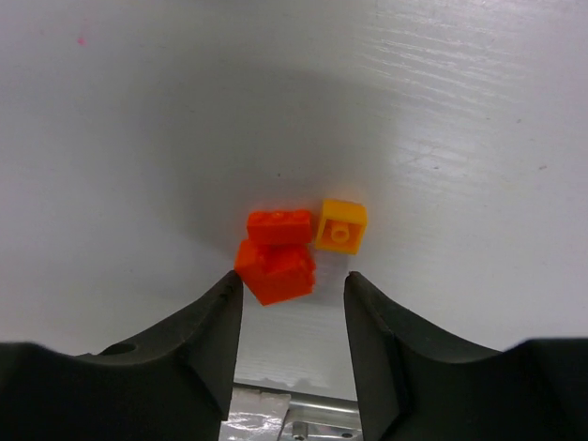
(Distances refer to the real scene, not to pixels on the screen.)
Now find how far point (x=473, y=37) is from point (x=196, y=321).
4.2in.
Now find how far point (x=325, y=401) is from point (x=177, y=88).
7.6in.
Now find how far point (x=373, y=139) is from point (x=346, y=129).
0.4in.
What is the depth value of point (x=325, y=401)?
8.7in.
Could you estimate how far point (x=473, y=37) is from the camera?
3.9in.
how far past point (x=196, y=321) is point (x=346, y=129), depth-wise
1.0in.
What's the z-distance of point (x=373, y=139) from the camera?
4.7in.
